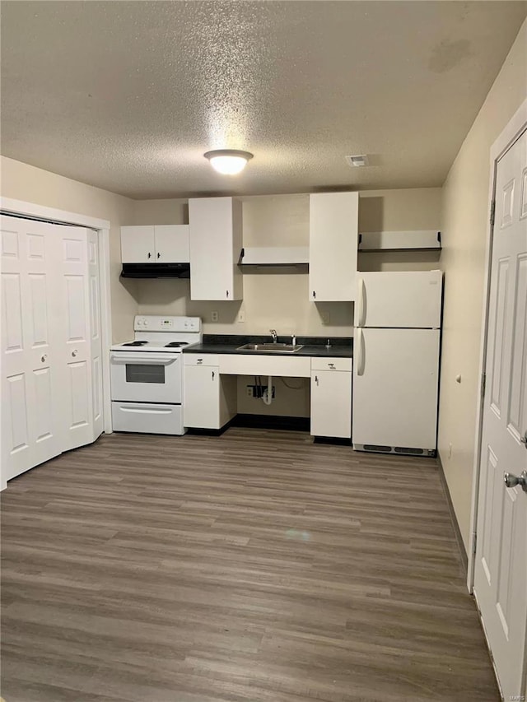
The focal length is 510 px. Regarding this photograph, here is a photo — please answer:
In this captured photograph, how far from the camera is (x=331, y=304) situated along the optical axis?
524 centimetres

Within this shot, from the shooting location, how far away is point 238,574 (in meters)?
2.68

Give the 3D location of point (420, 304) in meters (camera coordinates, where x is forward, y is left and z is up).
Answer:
(4.35, -1.34, 0.40)

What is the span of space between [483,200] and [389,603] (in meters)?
2.01

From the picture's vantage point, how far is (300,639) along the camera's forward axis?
2.18 m

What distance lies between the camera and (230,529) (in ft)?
10.4

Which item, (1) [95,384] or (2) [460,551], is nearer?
(2) [460,551]

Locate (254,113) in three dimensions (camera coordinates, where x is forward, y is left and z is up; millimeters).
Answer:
(2785, 52, 1295)

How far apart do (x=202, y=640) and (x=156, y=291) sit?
4.14 m

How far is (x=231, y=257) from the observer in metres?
5.08

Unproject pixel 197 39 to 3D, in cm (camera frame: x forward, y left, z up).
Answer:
(194, 25, 118)

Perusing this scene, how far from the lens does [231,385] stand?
543 cm

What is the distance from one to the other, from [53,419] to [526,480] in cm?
384

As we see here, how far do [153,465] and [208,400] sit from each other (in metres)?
0.95

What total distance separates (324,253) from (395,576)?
2997 millimetres

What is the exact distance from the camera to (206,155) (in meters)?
3.61

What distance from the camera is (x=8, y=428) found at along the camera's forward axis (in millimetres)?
3838

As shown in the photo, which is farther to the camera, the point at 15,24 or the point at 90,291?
the point at 90,291

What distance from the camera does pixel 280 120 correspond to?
2.90 meters

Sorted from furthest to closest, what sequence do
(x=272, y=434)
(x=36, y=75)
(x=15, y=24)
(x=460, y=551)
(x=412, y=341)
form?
(x=272, y=434) → (x=412, y=341) → (x=460, y=551) → (x=36, y=75) → (x=15, y=24)

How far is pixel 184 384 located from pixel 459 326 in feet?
9.09

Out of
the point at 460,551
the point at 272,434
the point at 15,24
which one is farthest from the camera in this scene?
the point at 272,434

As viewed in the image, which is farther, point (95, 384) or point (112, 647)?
point (95, 384)
